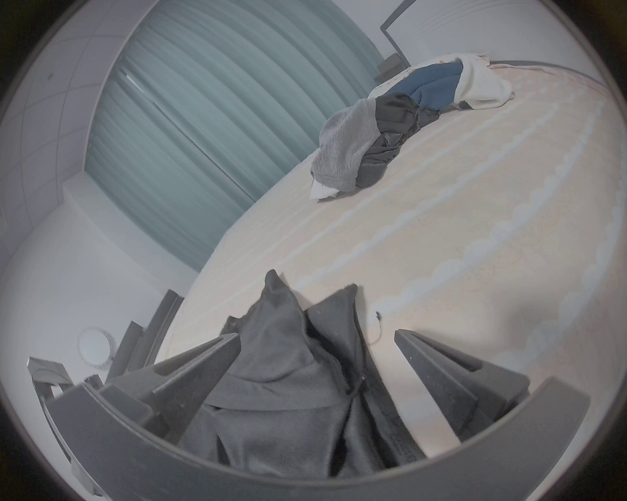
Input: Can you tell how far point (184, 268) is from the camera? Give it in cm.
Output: 208.1 cm.
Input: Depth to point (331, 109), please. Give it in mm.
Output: 1124 mm.
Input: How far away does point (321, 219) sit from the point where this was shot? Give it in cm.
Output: 29.4 cm.
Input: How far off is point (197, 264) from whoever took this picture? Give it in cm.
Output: 215.8 cm.
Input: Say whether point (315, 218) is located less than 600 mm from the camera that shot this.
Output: Yes.
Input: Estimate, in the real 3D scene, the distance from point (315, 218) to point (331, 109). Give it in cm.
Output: 135.8 cm.
